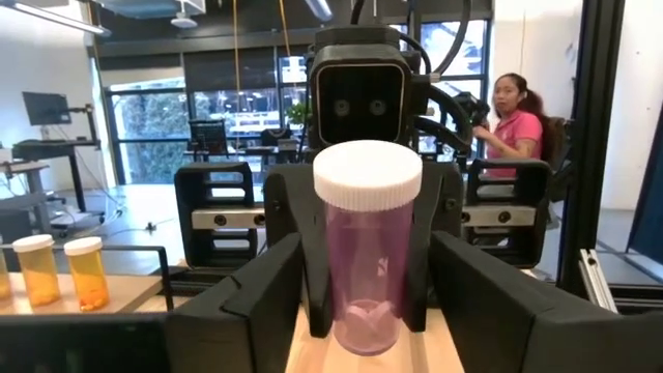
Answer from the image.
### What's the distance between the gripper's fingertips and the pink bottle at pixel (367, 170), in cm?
4.0

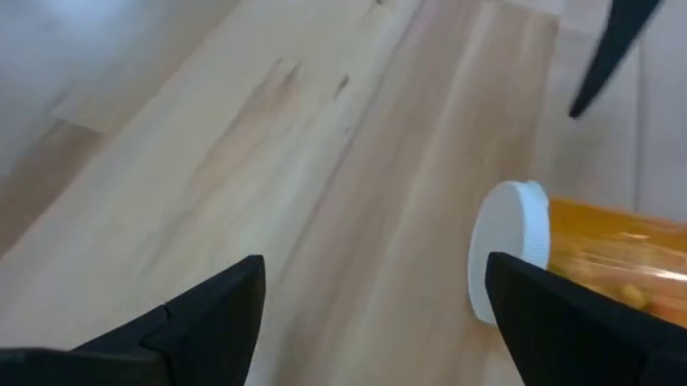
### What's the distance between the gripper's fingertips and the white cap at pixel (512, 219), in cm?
4.5

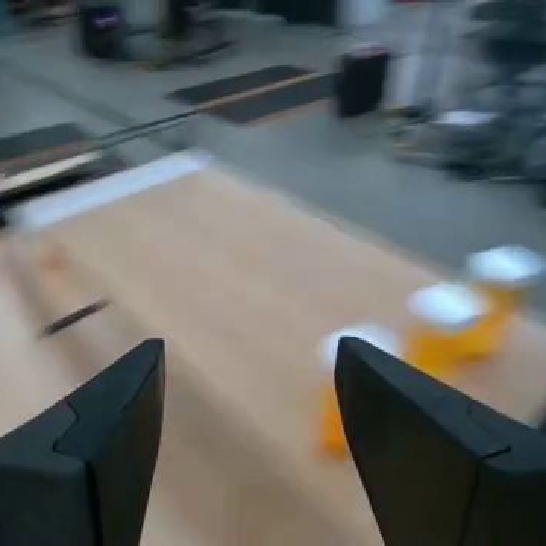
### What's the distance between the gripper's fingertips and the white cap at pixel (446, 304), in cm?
15.5

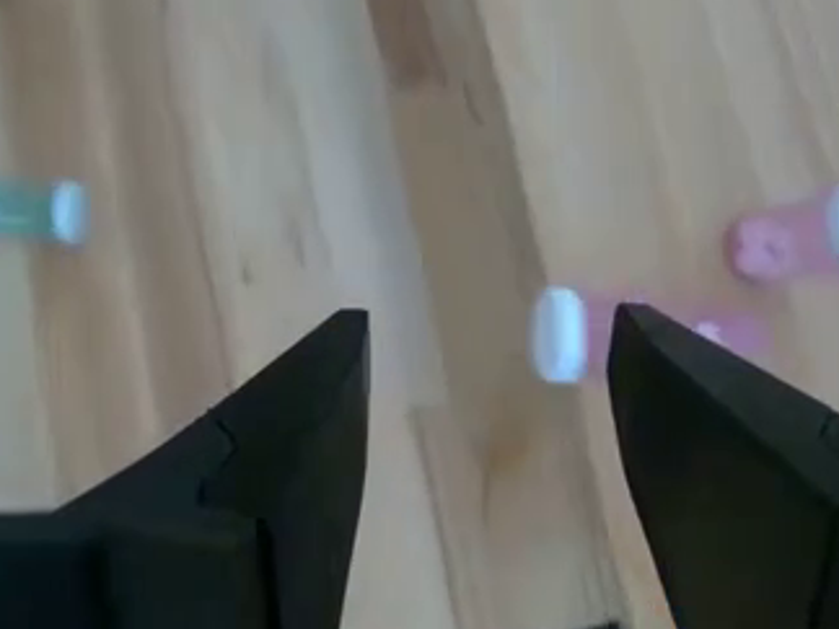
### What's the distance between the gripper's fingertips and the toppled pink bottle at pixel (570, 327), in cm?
13.7

